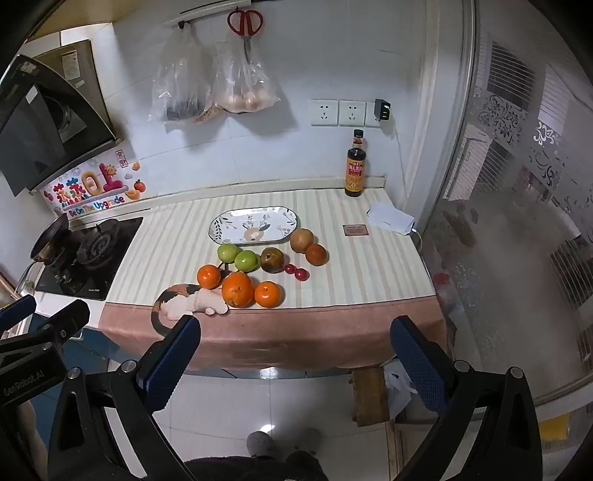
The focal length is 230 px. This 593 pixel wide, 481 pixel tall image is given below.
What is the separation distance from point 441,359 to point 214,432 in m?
1.31

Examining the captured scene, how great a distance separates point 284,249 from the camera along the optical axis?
0.65 metres

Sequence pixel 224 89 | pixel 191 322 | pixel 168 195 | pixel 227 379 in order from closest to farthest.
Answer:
pixel 191 322
pixel 224 89
pixel 168 195
pixel 227 379

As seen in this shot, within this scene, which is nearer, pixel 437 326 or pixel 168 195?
pixel 437 326

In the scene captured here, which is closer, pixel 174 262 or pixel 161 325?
pixel 161 325

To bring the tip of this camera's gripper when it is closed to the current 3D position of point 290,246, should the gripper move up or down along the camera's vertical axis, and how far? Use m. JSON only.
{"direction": "up", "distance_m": 0.051}

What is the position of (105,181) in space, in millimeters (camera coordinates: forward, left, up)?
(720, 835, 311)

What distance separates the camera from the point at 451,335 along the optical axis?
23.36 inches

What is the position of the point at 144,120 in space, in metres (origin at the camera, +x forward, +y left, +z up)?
(0.568, 0.520, 0.453)

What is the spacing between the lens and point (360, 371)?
935 mm

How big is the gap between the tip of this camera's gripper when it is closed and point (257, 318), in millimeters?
414

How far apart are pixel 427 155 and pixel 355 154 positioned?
0.24m

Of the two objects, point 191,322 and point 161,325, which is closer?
point 191,322

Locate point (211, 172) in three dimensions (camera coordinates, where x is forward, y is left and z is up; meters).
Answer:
(0.773, 0.306, 0.294)

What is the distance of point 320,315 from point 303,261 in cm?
16.6

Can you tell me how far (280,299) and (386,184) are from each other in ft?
2.05

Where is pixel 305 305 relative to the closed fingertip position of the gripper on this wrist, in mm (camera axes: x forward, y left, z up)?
(405, -26, -91)

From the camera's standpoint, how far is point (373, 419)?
77.7 cm

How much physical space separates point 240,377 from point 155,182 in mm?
1039

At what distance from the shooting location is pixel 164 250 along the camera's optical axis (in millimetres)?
678

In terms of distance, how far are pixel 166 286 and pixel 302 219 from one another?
18.31 inches

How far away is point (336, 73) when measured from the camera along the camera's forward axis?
0.52 metres

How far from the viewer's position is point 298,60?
48.5 centimetres

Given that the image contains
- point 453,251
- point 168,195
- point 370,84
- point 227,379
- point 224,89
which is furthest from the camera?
point 227,379

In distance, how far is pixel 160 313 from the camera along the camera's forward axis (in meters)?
0.53

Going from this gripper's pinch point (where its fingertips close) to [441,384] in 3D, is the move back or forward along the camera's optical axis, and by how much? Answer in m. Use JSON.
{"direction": "back", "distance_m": 0.071}

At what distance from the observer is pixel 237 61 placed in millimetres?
421
